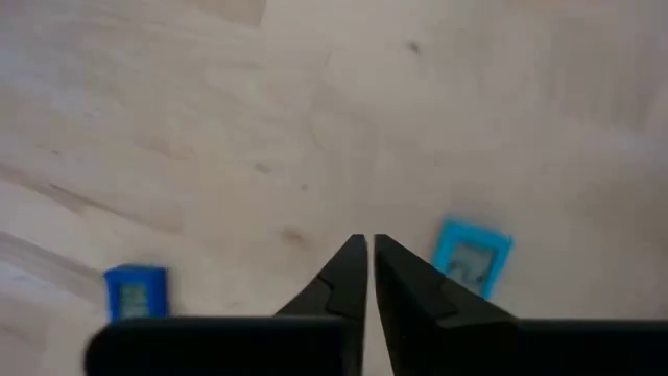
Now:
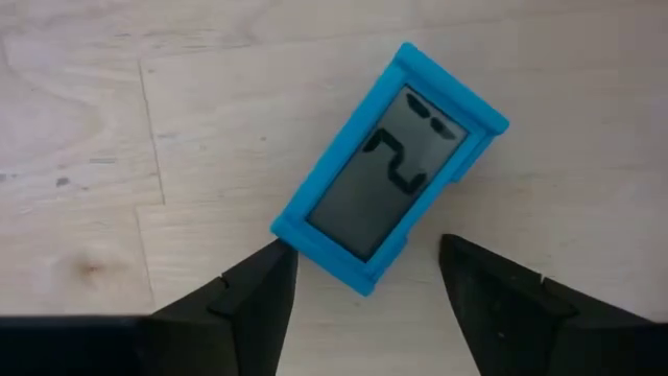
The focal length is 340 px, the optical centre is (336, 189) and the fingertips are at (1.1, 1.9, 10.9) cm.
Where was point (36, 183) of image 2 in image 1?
[281, 177]
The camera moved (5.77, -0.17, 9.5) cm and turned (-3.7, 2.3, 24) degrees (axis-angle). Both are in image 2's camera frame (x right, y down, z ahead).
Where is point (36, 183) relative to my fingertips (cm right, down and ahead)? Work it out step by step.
Same point in image 1: (281, 177)
Lens distortion: small
With the camera's turn undone = (281, 177) rotated by (3.7, -2.3, -24) degrees = (262, 182)
Shift in x = 262 − 36 = 226 px
Pixels from centre = 262 − 336 = -74 px
Depth = (focal length × move right − pixels from centre × move ahead) ÷ shift = (340 × 5.77 − (-74) × 9.5) ÷ 226 = (1961.8 − (-703)) ÷ 226 = 2664.8 ÷ 226 = 11.8 cm
Right of the camera ≈ -10.6 cm
Down from the camera ≈ -0.2 cm
From the fingertips = (right, down, depth) − fingertips = (-10.6, -0.2, 11.8) − (1.1, 1.9, 10.9) = (-11.7, -2.1, 0.9) cm
Would the fingertips close on that exact spot? no
